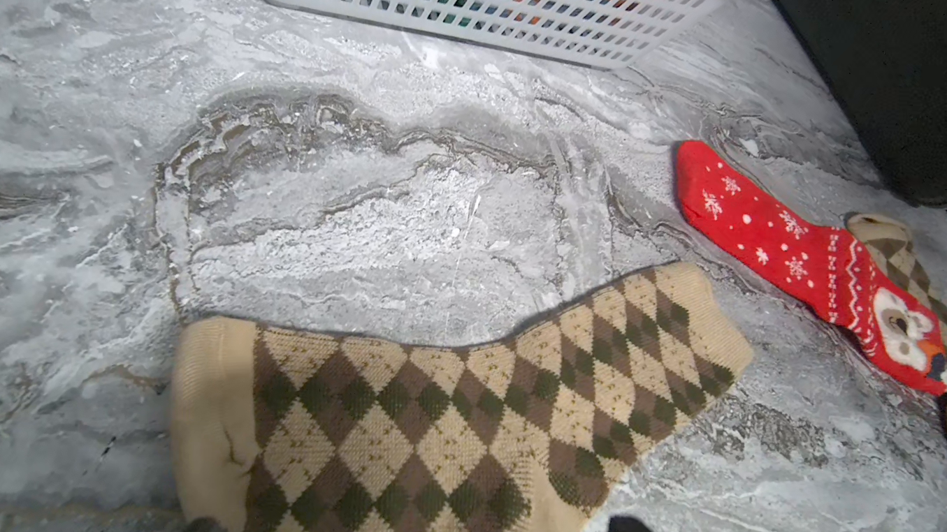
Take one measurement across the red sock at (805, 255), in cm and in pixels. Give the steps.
Physical size ≈ 25.0 cm
Endpoints: (676, 157), (945, 362)
Apparent size = √((945 − 676)² + (362 − 157)²) = 338 px
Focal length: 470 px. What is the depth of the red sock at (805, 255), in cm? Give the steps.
Distance from the camera = focal length × physical size ÷ apparent size = 470 × 25.0 ÷ 338 = 34.8 cm
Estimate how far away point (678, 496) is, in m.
0.23
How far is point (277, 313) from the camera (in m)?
0.20
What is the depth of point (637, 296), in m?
0.27
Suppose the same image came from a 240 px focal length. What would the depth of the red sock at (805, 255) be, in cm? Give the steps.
Distance from the camera = focal length × physical size ÷ apparent size = 240 × 25.0 ÷ 338 = 17.8 cm
